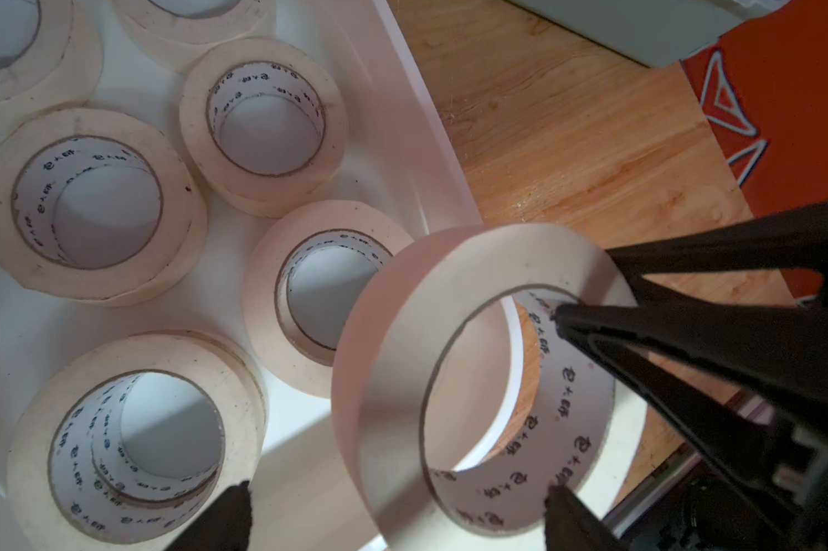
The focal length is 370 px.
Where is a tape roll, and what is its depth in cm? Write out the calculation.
Location: (255, 75)
Endpoints: (192, 156), (339, 92)
Apparent size = √((339 − 192)² + (156 − 92)²) = 160 px
Real size ≈ 11.2 cm
Distance from the camera = focal length × real size / apparent size = 370 × 11.2 / 160 = 25.9 cm
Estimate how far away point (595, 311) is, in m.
0.122
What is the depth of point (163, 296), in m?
0.266
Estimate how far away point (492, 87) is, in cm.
36.4
